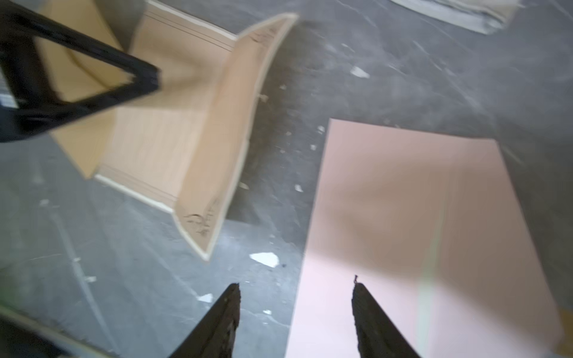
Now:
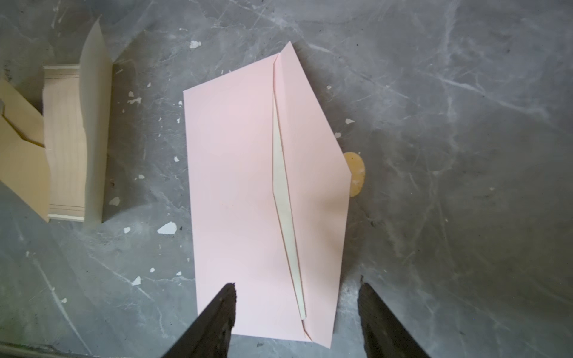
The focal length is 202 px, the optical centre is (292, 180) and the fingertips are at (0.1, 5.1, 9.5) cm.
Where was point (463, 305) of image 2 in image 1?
out of view
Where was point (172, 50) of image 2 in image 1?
[326, 63]
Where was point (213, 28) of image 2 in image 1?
[388, 67]
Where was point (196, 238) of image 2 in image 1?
[303, 284]
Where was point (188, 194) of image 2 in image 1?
[305, 234]
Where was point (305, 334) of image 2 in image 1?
out of view
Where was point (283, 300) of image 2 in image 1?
out of view
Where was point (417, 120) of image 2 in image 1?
out of view
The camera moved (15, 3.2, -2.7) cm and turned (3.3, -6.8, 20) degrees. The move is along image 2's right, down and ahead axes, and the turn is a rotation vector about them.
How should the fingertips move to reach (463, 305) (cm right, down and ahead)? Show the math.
In image 1: out of view, so can't triangulate
Depth by eye ≈ 12.8 cm
Right of the camera ≈ 10.8 cm
Down from the camera ≈ 7.5 cm
From the fingertips = (right, down, depth) − fingertips = (10.8, 7.5, 12.8) − (0.1, 5.1, 9.5) = (10.7, 2.4, 3.3) cm
Between the fingers? no
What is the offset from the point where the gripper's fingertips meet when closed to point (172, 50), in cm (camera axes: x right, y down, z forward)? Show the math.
In image 1: (326, 63)
Lens distortion: small
Corrected for the turn = (326, 63) rotated by (-3.3, 6.8, -20) degrees = (309, 68)
Parallax in x = 309 − 172 = 137 px
Pixels from centre = 309 − 292 = 17 px
Depth = (focal length × move right − pixels from centre × move ahead) / parallax = (202 × 15 − 17 × (-2.7)) / 137 = (3030 − (-45.9)) / 137 = 3075.9 / 137 = 22.5 cm
Right of the camera ≈ -13.5 cm
Down from the camera ≈ -13.6 cm
From the fingertips = (right, down, depth) − fingertips = (-13.5, -13.6, 22.5) − (0.1, 5.1, 9.5) = (-13.6, -18.7, 13.0) cm
Between the fingers? no
